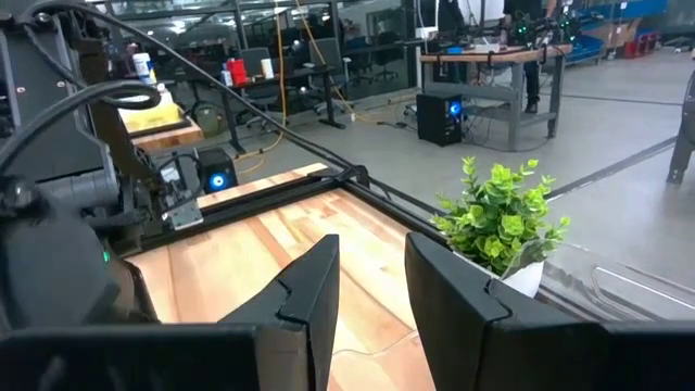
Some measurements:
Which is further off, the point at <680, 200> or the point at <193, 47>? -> the point at <193, 47>
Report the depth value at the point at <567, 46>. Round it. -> 3.0 m
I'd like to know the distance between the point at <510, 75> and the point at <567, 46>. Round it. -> 0.6 m
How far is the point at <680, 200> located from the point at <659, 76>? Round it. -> 3.8 m
